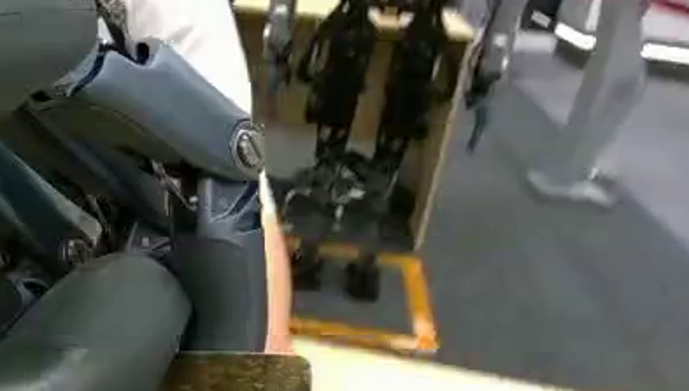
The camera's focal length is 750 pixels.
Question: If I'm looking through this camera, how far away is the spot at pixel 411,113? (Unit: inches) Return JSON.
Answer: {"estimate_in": 86.5}

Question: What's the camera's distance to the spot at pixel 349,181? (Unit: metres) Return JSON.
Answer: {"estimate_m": 2.418}

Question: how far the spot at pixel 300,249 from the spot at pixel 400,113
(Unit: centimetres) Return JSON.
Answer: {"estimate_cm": 49.2}

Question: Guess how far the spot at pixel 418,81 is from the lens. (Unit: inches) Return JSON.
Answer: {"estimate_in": 83.7}

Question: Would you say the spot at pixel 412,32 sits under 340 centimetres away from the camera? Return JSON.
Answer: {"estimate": true}

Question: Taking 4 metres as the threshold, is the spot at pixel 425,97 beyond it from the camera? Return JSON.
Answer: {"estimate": false}

